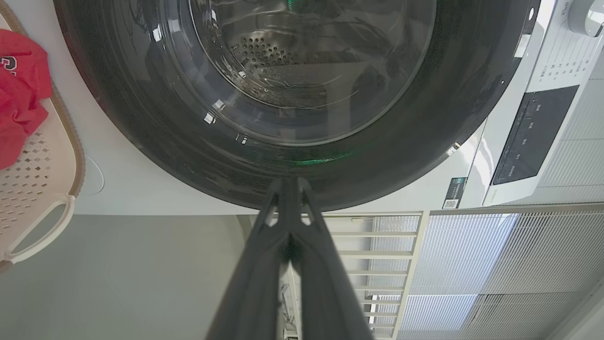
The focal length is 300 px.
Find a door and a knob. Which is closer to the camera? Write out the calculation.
Door: pixel (100, 77), depth ≈ 34.6 cm
Knob: pixel (598, 7), depth ≈ 31.1 cm
Comparison: 31.1 < 34.6
Closer: knob
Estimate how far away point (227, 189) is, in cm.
43.3
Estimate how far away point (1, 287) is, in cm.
44.8
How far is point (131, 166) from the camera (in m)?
0.482
